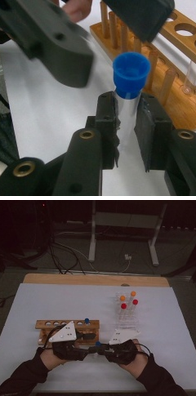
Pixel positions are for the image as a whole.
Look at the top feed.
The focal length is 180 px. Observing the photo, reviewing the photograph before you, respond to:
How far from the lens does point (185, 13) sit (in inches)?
13.43

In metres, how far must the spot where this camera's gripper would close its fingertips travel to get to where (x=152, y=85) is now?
0.13

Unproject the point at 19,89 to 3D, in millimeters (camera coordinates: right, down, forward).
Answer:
(-116, -13, 271)

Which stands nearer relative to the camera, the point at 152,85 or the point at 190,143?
the point at 190,143

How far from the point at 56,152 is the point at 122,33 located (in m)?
0.17

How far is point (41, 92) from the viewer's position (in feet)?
0.86

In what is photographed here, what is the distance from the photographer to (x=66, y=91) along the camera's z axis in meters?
0.26

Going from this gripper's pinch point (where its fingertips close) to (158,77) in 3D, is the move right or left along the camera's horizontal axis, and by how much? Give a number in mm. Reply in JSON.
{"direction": "right", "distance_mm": 67}

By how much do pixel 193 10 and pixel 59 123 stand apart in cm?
34.1

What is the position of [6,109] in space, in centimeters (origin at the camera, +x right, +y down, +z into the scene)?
(-51.8, 6.3, 103.4)

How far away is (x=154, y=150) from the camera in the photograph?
0.07 meters

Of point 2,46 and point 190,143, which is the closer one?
point 190,143

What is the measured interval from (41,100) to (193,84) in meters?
0.20

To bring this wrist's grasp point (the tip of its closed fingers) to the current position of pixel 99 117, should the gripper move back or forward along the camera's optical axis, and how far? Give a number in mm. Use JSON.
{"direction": "back", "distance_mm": 36}

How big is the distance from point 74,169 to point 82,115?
18.0cm

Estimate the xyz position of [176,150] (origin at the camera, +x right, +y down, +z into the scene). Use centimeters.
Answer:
(2.8, 1.9, 6.2)

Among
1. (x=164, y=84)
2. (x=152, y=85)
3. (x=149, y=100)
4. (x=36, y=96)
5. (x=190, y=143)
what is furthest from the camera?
(x=36, y=96)

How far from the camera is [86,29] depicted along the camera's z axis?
343mm

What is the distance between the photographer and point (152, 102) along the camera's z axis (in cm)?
8.6

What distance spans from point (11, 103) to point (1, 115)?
85 mm

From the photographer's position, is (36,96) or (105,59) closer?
(36,96)

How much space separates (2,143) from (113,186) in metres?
0.19

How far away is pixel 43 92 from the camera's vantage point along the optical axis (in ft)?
0.86

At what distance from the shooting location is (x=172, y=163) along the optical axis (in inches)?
2.73

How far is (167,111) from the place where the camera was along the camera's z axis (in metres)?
0.21

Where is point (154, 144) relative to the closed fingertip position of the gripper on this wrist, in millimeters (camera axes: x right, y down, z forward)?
(8, 13, -38)

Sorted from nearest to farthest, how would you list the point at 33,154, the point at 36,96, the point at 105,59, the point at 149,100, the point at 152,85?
the point at 149,100, the point at 33,154, the point at 152,85, the point at 36,96, the point at 105,59
